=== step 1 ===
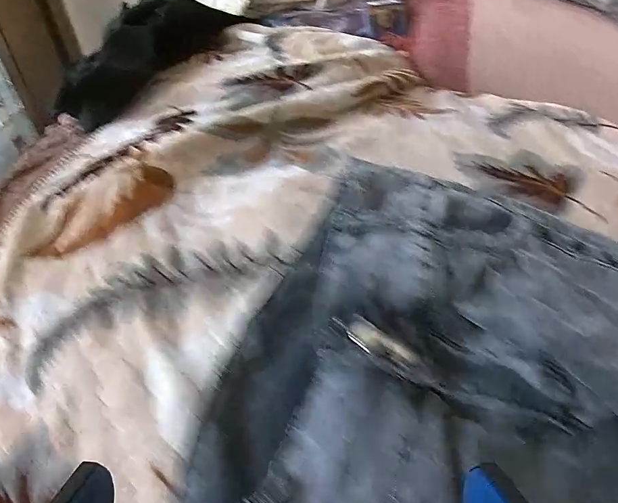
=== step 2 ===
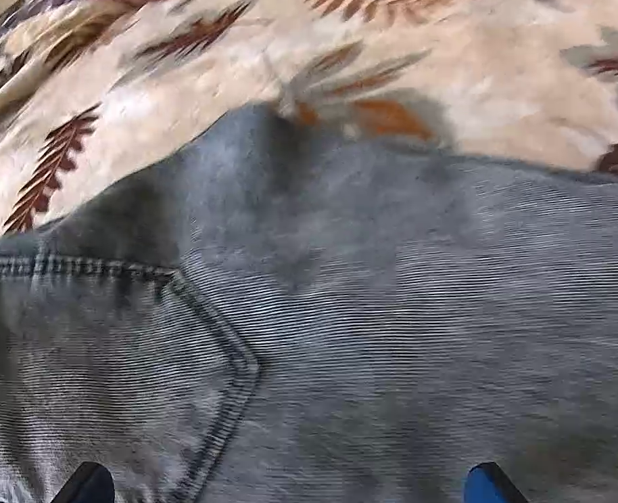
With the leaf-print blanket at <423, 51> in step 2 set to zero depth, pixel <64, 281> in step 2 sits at -10 cm.
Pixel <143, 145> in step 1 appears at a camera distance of 46 cm.
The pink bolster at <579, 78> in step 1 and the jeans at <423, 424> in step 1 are 58 cm apart.
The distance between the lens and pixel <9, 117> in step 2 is 38 cm.
